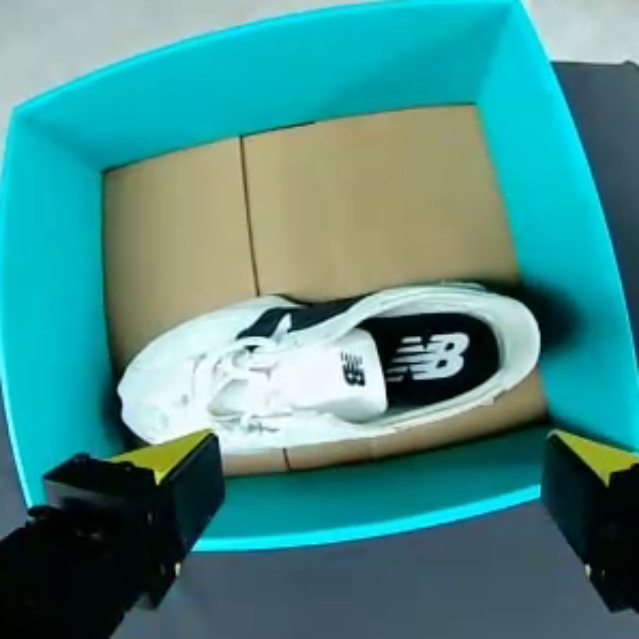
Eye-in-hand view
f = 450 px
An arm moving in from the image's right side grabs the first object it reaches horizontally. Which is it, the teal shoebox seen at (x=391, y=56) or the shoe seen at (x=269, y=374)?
the teal shoebox

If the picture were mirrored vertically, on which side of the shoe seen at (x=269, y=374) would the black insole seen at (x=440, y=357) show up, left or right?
right

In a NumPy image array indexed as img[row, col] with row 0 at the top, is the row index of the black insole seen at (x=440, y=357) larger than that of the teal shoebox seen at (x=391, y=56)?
yes

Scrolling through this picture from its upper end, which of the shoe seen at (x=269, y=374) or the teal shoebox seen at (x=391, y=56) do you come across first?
the teal shoebox

